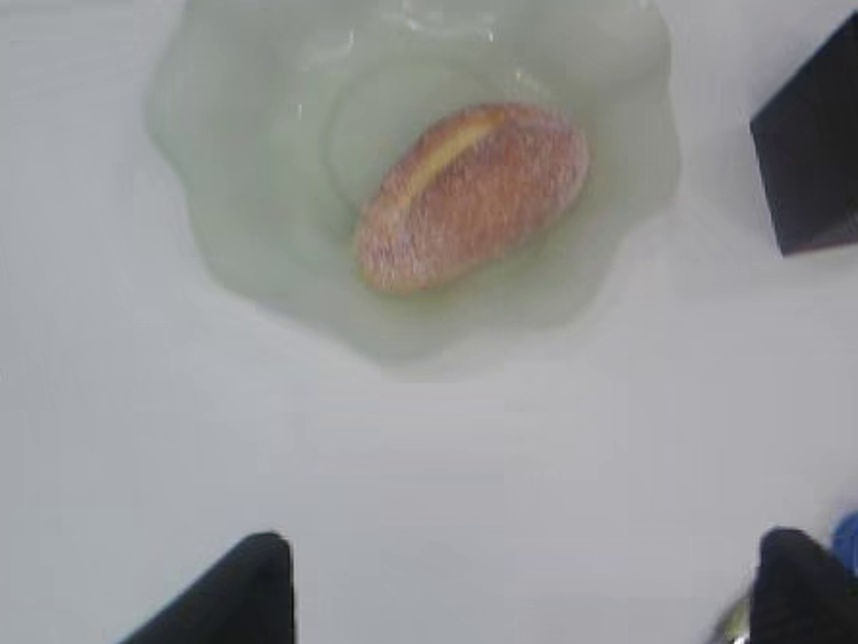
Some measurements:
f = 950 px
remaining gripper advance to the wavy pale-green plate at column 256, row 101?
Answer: 32.7 cm or so.
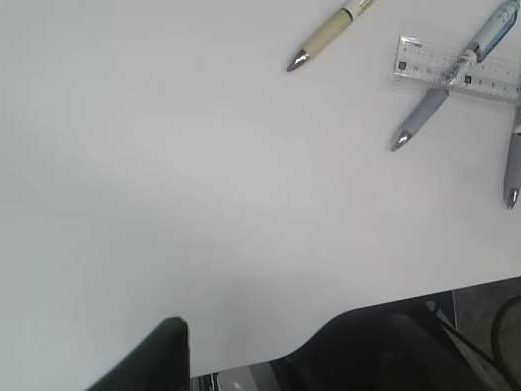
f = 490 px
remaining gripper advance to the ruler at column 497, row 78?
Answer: 27.8 cm or so.
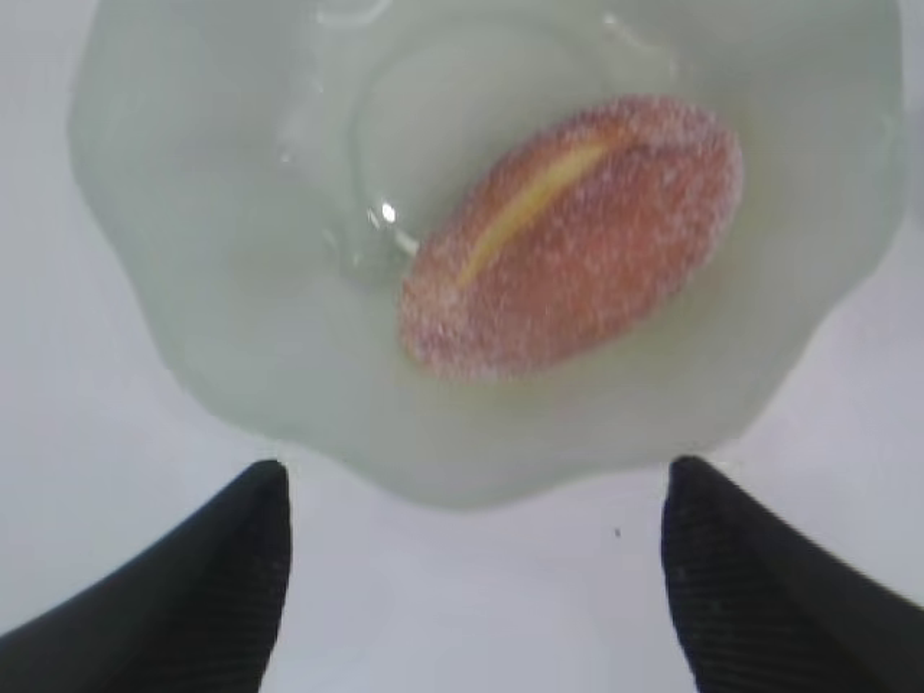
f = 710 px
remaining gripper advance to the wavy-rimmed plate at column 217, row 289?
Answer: 12.8 cm or so.
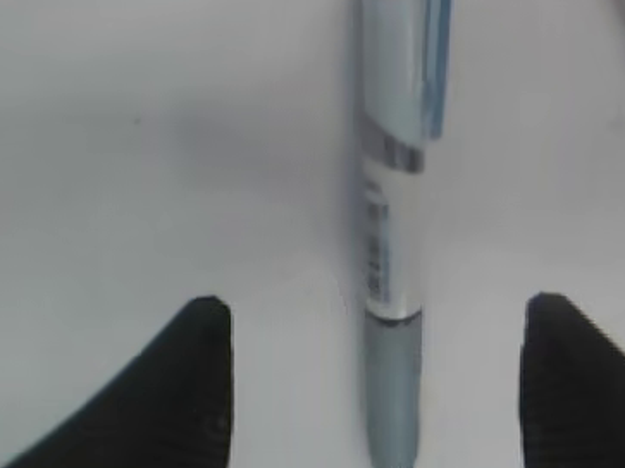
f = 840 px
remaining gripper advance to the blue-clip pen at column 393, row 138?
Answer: 3.9 cm or so.
